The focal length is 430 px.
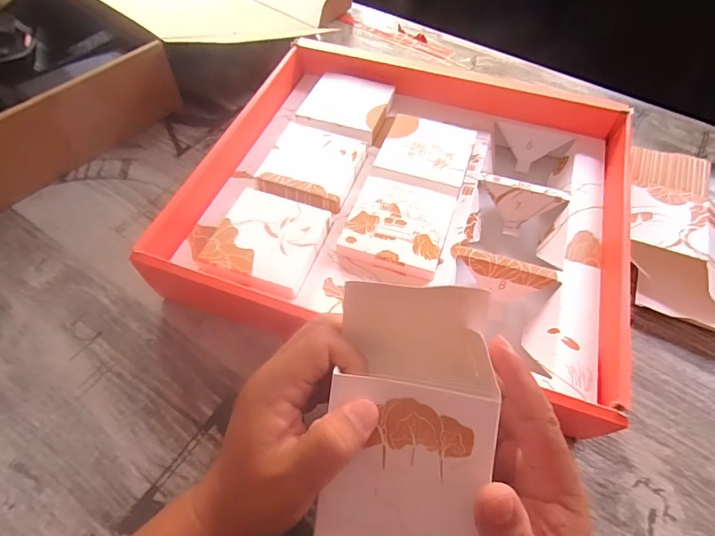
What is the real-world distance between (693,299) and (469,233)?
0.203 metres

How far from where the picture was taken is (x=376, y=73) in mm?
493

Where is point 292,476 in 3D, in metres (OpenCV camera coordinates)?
(-0.031, 0.099, 0.205)

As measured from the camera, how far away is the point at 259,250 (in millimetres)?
354

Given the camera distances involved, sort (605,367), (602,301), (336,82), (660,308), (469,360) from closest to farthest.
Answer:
(469,360), (605,367), (602,301), (660,308), (336,82)

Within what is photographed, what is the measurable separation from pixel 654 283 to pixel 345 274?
0.936 feet

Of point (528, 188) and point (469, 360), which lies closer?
point (469, 360)

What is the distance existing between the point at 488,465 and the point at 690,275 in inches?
12.02

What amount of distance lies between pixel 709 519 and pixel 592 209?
25.4 centimetres

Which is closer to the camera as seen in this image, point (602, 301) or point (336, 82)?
point (602, 301)

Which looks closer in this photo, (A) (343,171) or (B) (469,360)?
(B) (469,360)

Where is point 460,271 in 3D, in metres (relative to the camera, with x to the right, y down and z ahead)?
(0.089, 0.003, 0.373)

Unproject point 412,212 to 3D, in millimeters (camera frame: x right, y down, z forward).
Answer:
(48, -49, 381)

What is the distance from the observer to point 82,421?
0.331 meters

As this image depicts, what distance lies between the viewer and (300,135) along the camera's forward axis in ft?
1.431

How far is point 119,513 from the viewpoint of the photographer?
298 millimetres

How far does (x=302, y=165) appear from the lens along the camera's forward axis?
410 mm

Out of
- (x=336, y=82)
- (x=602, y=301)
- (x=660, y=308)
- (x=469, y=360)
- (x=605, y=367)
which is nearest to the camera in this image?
(x=469, y=360)

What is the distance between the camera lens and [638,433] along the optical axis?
1.099 ft

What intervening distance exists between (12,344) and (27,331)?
15 mm

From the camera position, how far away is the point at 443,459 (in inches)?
8.53

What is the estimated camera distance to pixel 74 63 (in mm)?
492

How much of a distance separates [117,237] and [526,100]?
0.462 m
